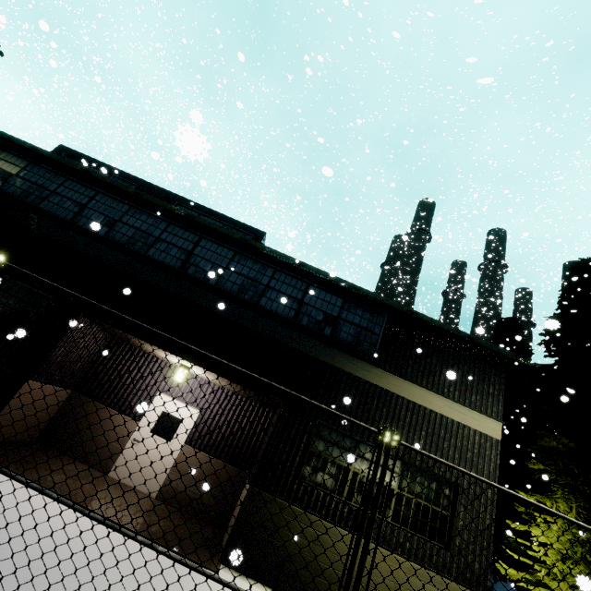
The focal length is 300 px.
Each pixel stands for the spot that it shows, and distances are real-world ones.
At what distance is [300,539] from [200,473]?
3.49 meters

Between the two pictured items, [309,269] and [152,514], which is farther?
[309,269]

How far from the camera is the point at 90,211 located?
9672 millimetres

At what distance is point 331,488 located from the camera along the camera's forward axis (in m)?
7.32

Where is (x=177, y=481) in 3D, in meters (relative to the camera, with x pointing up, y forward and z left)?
(-5.34, 8.48, 3.38)

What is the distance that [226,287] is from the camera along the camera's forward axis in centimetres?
920

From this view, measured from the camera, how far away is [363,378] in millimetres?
8453

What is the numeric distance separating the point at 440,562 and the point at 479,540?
3.87 ft

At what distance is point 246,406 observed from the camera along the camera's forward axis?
9562 millimetres

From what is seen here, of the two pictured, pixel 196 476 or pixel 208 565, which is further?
pixel 196 476

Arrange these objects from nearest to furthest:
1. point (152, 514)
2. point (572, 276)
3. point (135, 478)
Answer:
point (152, 514), point (135, 478), point (572, 276)

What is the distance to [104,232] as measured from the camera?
942 cm

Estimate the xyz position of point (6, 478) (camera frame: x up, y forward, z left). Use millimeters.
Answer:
(-3581, 5773, 5656)

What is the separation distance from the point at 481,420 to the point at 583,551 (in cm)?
500

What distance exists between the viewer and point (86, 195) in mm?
9898

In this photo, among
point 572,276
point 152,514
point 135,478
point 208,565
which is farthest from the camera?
point 572,276

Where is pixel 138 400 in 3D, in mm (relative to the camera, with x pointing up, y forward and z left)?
(-3267, 9211, 4908)

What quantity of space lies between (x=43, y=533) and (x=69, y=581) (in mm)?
1202

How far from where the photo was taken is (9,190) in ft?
31.4

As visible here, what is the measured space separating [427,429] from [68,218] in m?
12.5

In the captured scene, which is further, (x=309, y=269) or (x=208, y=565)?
(x=309, y=269)

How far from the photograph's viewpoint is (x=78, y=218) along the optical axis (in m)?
9.50

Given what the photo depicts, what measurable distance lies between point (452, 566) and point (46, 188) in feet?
51.6
